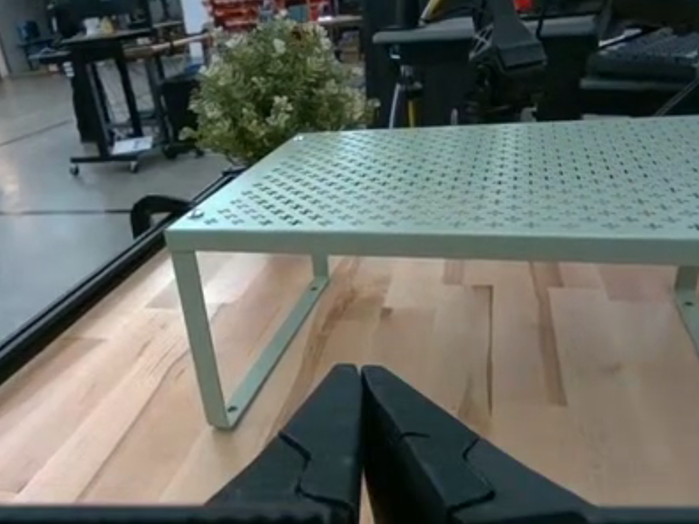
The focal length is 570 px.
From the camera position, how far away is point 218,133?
64.7 centimetres

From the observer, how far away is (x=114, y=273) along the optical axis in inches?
23.24

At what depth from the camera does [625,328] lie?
0.455 metres

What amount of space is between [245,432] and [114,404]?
11.4 cm

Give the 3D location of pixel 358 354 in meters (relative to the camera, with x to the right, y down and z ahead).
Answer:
(0.006, 0.073, 0.448)

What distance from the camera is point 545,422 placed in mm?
370

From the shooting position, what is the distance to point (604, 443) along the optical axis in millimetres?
351

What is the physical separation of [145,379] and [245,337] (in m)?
0.087

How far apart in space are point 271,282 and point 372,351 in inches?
6.05

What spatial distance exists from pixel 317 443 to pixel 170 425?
0.352m

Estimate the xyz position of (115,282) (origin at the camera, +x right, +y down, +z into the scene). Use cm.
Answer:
(-25.0, 2.2, 59.3)

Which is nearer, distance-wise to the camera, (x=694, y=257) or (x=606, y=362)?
(x=694, y=257)

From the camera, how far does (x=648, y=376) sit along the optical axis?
0.403m

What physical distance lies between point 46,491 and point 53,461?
0.029 meters

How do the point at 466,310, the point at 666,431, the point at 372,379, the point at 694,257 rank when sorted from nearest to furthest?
the point at 372,379, the point at 694,257, the point at 666,431, the point at 466,310

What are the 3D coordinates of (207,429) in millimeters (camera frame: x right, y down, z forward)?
(-98, 115, 384)

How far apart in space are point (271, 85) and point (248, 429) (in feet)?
1.257

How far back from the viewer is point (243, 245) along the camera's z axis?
30.1cm

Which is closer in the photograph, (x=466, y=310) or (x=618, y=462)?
(x=618, y=462)

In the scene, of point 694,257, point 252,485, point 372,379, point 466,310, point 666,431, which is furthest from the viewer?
point 466,310

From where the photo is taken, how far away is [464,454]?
0.070 m

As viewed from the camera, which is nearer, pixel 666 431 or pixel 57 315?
pixel 666 431

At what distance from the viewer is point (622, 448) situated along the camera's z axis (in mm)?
346
